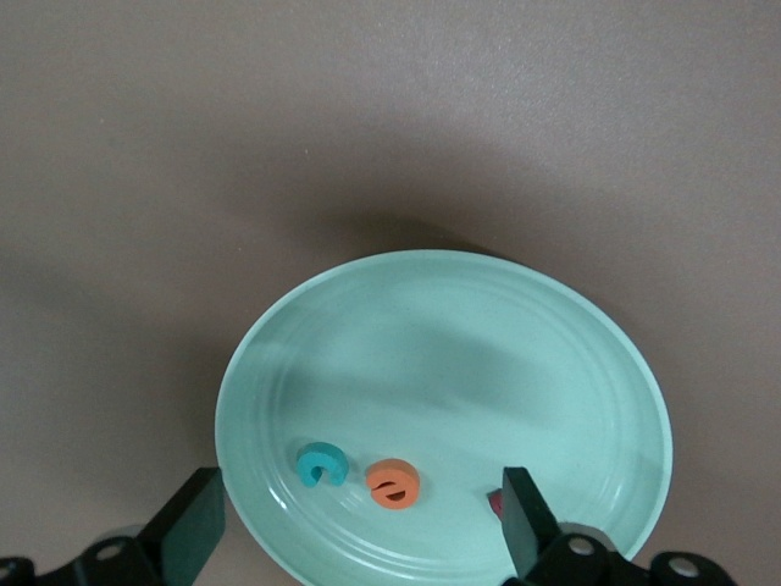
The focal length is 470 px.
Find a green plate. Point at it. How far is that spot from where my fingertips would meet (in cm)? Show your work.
Where the fingertips would meet: pixel (364, 477), depth: about 16.4 cm
Green plate: pixel (459, 365), depth: about 21.4 cm
Ahead = object depth - fingertip depth = 21.4 - 16.4 = 5.0 cm
Right of the fingertips: about 4.0 cm
Down from the fingertips: about -3.2 cm
Straight-line distance = sqrt(ahead^2 + right^2 + down^2) = sqrt(5.0^2 + 4.0^2 + (-3.2)^2) = 7.2 cm
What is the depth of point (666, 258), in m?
0.19
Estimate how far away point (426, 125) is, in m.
0.19
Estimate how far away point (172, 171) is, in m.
0.20
